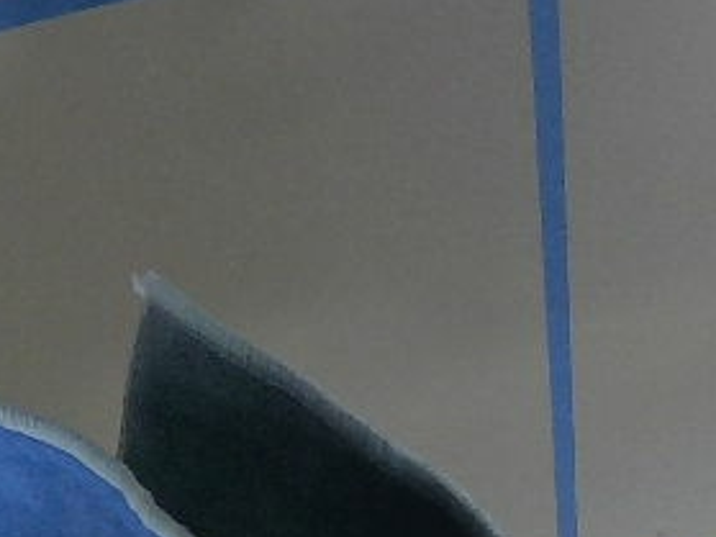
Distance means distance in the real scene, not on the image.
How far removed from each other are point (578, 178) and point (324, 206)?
97 millimetres

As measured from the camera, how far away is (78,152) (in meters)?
0.382

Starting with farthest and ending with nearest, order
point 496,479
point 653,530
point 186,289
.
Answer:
point 653,530 > point 496,479 > point 186,289

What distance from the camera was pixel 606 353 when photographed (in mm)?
507

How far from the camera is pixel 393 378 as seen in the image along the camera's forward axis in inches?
18.91

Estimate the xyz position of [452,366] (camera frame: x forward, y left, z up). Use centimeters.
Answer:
(48.6, -3.9, -4.0)

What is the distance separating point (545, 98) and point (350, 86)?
0.234 feet

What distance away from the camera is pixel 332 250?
0.432m

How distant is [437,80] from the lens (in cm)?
40.3

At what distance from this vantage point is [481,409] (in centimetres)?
50.6

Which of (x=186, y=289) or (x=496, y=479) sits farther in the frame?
(x=496, y=479)

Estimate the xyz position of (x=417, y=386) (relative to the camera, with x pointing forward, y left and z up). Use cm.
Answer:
(48.7, -2.4, -4.8)

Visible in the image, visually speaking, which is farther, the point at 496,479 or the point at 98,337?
the point at 496,479

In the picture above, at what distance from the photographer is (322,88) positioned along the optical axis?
392 millimetres

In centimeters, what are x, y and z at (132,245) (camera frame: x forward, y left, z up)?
(40.8, 7.5, 0.7)

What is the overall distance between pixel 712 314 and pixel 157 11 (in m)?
0.275

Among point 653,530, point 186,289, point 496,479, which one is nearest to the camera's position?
point 186,289

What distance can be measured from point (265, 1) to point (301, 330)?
0.426ft

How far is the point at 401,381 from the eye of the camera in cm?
48.3

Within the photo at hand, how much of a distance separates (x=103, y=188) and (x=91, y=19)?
0.186ft

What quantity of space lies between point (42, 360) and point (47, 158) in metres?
0.082

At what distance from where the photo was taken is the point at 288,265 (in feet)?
1.417
